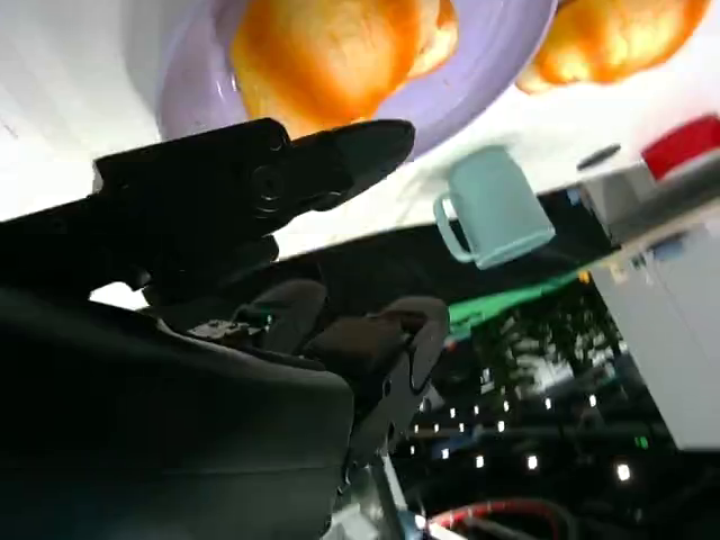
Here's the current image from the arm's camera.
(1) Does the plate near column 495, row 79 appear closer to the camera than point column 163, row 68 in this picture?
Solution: No
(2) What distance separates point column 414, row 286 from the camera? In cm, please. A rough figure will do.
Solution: 88 centimeters
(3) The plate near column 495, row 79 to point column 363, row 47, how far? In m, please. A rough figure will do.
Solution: 0.13 meters
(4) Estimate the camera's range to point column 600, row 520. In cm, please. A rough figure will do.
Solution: 378 centimeters
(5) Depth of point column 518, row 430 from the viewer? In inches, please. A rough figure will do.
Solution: 170 inches
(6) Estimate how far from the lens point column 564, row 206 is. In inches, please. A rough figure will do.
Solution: 42 inches
